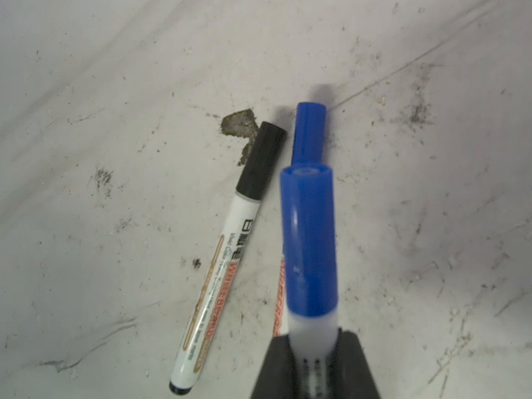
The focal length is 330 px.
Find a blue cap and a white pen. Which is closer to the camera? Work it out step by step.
Blue cap: pixel (308, 237), depth ≈ 7.8 cm
White pen: pixel (266, 149), depth ≈ 15.6 cm
Comparison: 7.8 < 15.6
Closer to the camera: blue cap
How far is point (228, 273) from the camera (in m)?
0.161
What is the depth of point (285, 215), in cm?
8.1
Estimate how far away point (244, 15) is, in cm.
17.9
